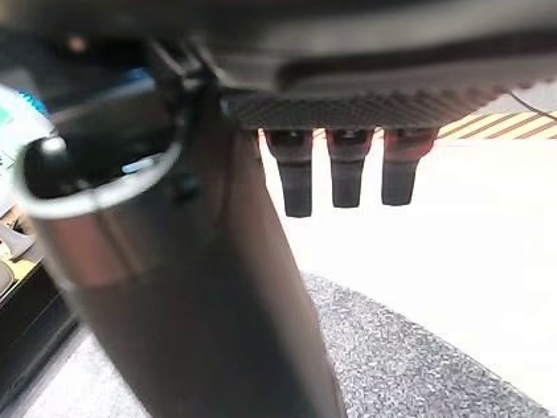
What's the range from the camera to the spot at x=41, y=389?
about 1028 mm
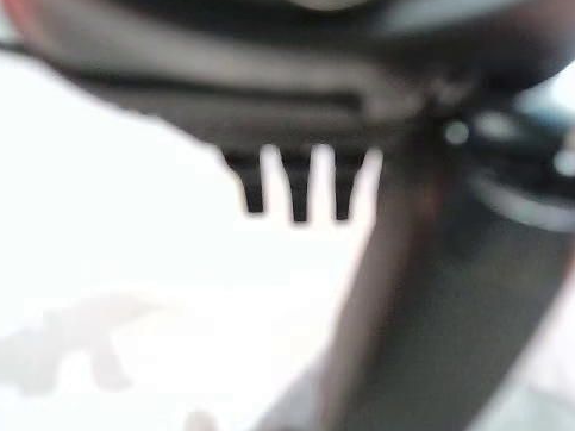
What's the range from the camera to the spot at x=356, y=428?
about 90 mm
